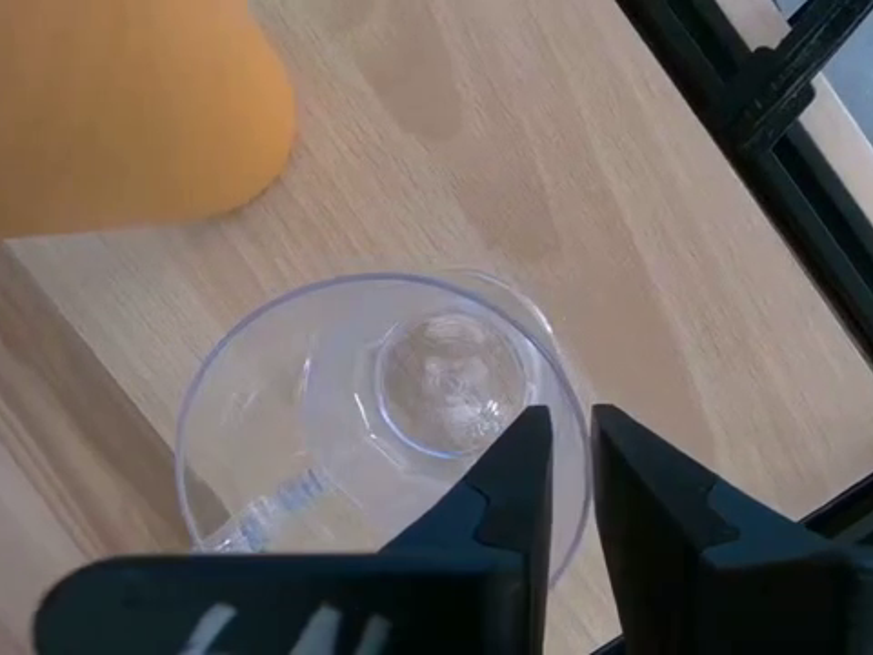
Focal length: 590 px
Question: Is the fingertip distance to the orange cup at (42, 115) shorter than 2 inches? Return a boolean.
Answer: False

